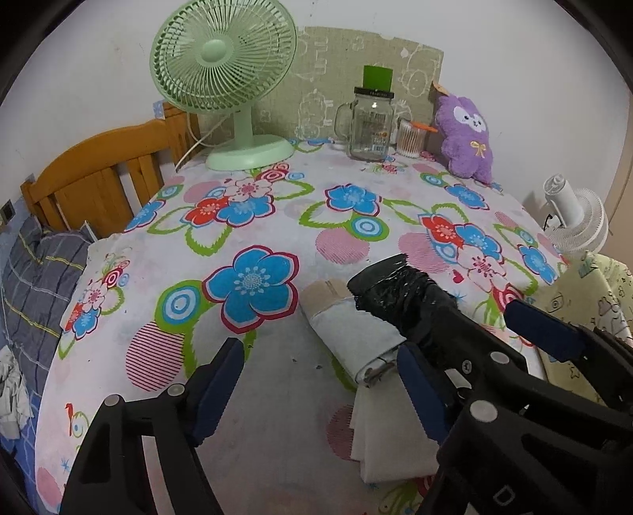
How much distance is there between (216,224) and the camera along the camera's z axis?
0.860 ft

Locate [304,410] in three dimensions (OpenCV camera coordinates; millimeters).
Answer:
(-9, 83, 135)

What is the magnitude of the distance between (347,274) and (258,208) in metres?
0.147

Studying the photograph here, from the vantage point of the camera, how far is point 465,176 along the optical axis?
16.00 inches

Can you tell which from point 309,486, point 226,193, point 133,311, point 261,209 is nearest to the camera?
point 309,486

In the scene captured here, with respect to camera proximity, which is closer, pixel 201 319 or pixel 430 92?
pixel 201 319

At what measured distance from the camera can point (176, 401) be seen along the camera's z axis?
6.4cm

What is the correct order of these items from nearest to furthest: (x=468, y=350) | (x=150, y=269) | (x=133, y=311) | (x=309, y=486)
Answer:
(x=468, y=350)
(x=309, y=486)
(x=133, y=311)
(x=150, y=269)

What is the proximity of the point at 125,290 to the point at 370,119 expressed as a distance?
435mm

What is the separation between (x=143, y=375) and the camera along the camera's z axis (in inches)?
5.40

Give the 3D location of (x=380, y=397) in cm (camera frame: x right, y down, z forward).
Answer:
(3.4, 6.6, 11.8)

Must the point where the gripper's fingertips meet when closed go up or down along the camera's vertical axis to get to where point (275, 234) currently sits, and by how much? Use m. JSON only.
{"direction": "up", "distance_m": 0.079}

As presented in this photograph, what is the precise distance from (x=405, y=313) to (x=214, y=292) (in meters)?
0.152

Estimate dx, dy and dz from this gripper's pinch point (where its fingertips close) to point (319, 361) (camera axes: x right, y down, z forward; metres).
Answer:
(0.000, 0.022, 0.028)

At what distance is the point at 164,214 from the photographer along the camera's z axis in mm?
280

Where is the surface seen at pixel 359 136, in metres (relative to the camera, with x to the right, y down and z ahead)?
(0.071, -0.248, 0.376)

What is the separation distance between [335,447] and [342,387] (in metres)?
0.041

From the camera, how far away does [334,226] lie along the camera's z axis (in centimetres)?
26.2

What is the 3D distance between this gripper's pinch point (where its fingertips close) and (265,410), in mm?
59

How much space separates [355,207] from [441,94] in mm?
418

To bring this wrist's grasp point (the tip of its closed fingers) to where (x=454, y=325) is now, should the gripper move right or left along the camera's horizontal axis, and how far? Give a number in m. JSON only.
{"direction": "right", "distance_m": 0.057}

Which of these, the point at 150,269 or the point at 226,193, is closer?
the point at 150,269

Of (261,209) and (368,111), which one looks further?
(368,111)

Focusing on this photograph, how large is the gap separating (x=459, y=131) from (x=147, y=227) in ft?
1.907

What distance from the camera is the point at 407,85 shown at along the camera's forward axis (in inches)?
15.69

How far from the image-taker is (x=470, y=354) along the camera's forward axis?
7.3 centimetres

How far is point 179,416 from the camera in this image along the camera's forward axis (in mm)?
61
